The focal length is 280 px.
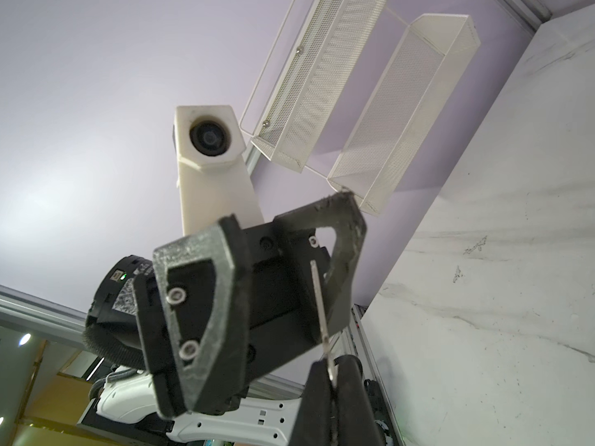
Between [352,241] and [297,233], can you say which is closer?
[352,241]

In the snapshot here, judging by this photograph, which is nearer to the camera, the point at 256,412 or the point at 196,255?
the point at 196,255

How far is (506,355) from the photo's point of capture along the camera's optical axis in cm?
31.8

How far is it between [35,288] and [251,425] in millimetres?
576

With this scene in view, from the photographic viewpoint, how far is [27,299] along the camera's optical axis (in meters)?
0.675

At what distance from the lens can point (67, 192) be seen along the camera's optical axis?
60.8 cm

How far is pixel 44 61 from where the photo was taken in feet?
1.750

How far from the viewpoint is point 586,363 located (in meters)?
0.245

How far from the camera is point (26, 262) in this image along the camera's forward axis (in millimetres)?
653

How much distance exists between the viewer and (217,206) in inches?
6.35

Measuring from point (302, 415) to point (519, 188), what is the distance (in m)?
0.480

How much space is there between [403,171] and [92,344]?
1.492ft

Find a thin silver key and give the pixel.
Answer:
(320, 310)

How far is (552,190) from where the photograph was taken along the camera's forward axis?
1.116 feet

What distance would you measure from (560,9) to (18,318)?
125.5 centimetres

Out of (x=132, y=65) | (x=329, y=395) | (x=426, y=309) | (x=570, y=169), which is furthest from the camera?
(x=132, y=65)

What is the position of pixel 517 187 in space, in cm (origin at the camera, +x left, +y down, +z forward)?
(-34.6, -5.2, 39.3)

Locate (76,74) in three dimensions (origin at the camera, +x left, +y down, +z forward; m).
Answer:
(0.387, -0.249, 0.540)
